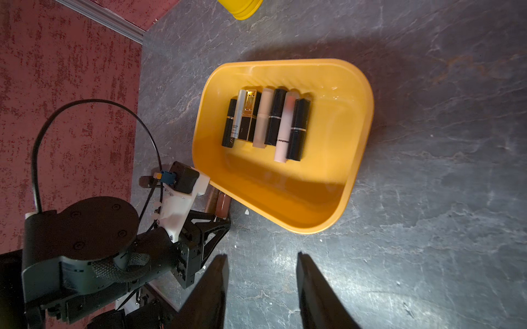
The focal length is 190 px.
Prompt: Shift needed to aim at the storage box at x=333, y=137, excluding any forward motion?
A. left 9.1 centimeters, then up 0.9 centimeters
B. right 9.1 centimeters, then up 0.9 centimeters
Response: B.

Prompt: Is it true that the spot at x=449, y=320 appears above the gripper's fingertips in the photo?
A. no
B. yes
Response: A.

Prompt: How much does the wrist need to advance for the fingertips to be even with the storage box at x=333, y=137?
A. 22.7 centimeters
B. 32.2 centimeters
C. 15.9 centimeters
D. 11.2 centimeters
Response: C.

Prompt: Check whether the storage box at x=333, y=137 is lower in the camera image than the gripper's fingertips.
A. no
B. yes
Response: A.

